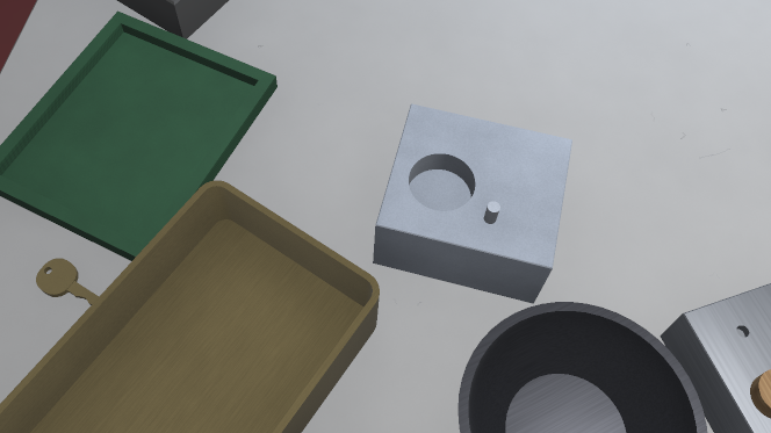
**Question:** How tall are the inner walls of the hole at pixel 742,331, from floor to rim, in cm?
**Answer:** 0.5 centimetres

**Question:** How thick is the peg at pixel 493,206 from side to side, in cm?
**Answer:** 0.6 centimetres

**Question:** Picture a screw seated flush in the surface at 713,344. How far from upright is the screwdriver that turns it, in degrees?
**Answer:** 0°

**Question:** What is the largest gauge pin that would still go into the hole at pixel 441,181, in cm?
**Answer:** 3.3 centimetres

